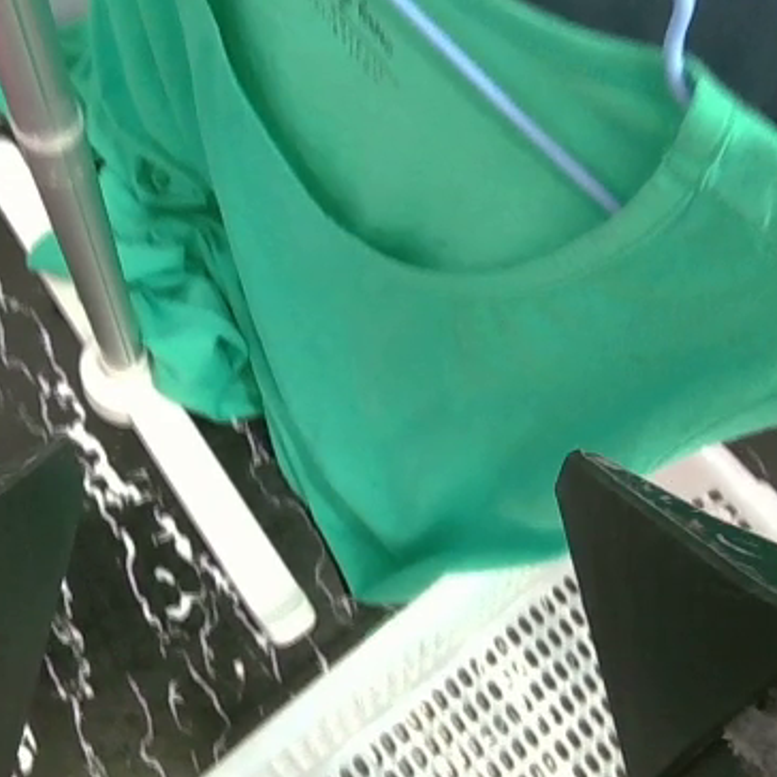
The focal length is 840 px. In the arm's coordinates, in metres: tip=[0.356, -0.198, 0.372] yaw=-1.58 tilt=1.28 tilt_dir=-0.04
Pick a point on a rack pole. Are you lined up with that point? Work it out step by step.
Rack pole: pixel (43, 122)
Where the gripper would land if lowered vertically: (268, 643)
Error right in the image ≈ -0.087 m
Error up in the image ≈ 0.141 m
Image right, in the arm's axes = (cos(yaw), sin(yaw)) = (cos(-1.58), sin(-1.58)) = (-0.009, -1.000)
Image up, in the arm's axes = (-sin(yaw), cos(yaw)) = (1.000, -0.009)
Move = error right × image right + error up × image up = -0.087 × (-0.009, -1.000) + 0.141 × (1.000, -0.009) = (0.142, 0.086) m
New position = tip + move = (0.356, -0.198) + (0.142, 0.086) = (0.498, -0.112) m
Length of the move = √(0.142² + 0.086²) = 0.166 m
Lined up (within 0.02 m)? 0.166 ≥ 0.02, so no
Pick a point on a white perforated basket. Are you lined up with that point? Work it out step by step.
White perforated basket: pixel (353, 741)
Where the gripper would land if lowered vertically: (268, 643)
Error right in the image ≈ 0.049 m
Error up in the image ≈ -0.052 m
Image right, in the arm's axes = (cos(yaw), sin(yaw)) = (cos(-1.58), sin(-1.58)) = (-0.009, -1.000)
Image up, in the arm's axes = (-sin(yaw), cos(yaw)) = (1.000, -0.009)
Move = error right × image right + error up × image up = 0.049 × (-0.009, -1.000) + (-0.052) × (1.000, -0.009) = (-0.052, -0.049) m
New position = tip + move = (0.356, -0.198) + (-0.052, -0.049) = (0.304, -0.247) m
Length of the move = √((-0.052)² + (-0.049)²) = 0.071 m
Lined up (within 0.02 m)? 0.071 ≥ 0.02, so no
